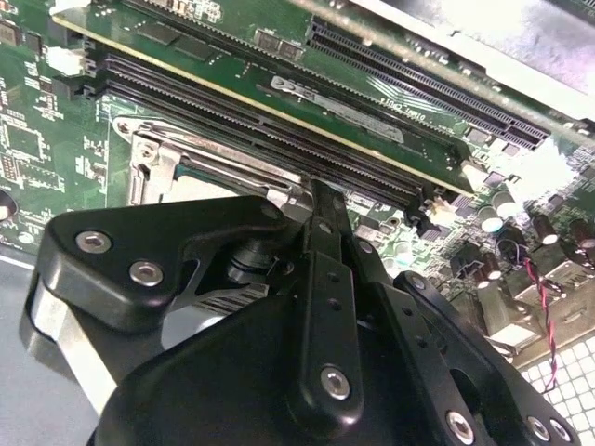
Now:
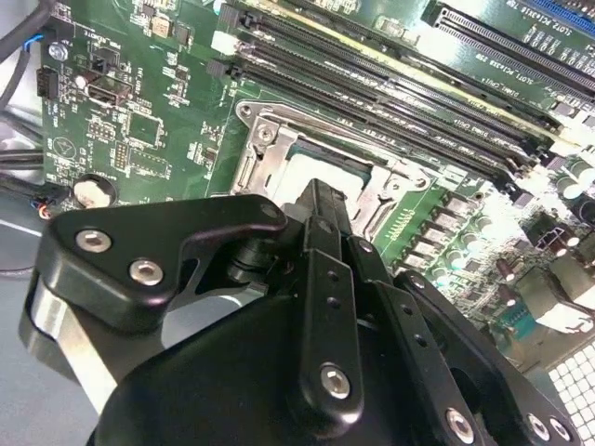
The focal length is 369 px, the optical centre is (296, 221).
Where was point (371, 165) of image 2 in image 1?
[266, 189]
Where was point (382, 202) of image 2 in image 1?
hidden
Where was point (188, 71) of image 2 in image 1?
[52, 83]
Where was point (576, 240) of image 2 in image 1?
[498, 273]
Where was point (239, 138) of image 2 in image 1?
[124, 155]
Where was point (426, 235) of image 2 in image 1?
hidden
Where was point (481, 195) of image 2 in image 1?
[396, 220]
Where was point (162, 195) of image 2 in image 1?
[62, 207]
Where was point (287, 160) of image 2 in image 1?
[175, 180]
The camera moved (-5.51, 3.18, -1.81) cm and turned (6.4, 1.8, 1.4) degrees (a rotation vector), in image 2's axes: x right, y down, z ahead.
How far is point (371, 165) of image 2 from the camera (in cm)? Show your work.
In image 1: (266, 189)
Lens distortion: small
Corrected for the turn = (266, 189) rotated by (-6.4, -1.8, -1.4) degrees = (254, 231)
Disparity in x = 254 - 371 = -117 px
Pixels from centre = 254 - 296 = -42 px
Depth = (focal length · move right - pixels from centre · move ahead) / disparity = (369 · (-5.51) - (-42) · (-1.81)) / (-117) = (-2033.19 - 76.02) / (-117) = -2109.21 / (-117) = 18.0 cm
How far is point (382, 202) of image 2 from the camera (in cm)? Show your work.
In image 1: hidden, so can't triangulate
Depth by eye ≈ 19.6 cm
